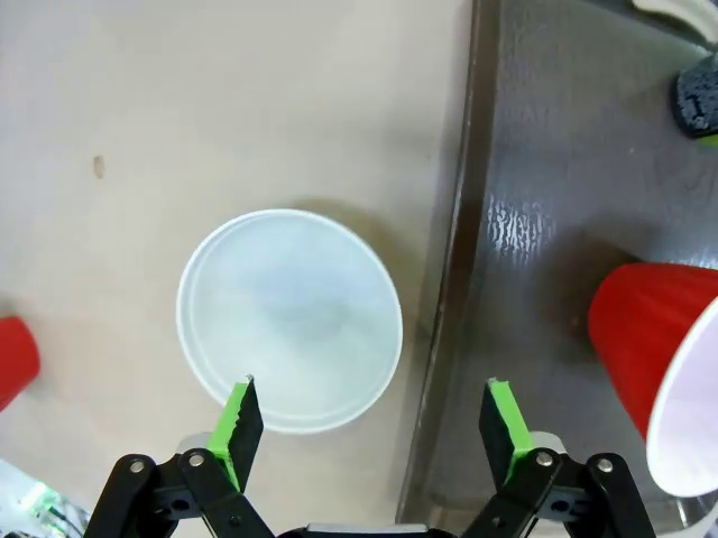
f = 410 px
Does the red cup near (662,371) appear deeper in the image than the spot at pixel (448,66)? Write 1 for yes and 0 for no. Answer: 0
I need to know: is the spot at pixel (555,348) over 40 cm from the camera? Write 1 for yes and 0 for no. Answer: 0
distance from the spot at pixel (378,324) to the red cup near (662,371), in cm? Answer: 13.8 cm.
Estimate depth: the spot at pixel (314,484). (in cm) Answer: 26.6 cm.
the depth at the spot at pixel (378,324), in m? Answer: 0.210 m.
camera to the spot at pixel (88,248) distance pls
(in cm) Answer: 24.6 cm.
